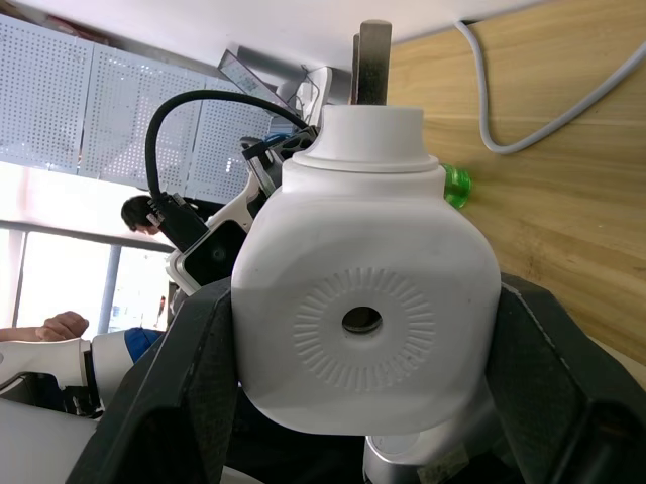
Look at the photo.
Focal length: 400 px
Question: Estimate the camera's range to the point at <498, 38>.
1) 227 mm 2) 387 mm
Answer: 2) 387 mm

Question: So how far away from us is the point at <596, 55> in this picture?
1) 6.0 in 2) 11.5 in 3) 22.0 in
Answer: 2) 11.5 in

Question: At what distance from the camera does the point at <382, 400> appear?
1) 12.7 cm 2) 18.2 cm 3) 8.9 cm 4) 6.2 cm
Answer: 3) 8.9 cm

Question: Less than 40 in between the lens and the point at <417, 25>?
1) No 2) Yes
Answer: 2) Yes

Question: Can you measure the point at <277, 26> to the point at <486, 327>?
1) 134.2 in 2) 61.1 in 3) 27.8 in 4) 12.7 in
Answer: 3) 27.8 in

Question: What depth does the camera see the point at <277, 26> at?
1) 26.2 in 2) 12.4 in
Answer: 1) 26.2 in

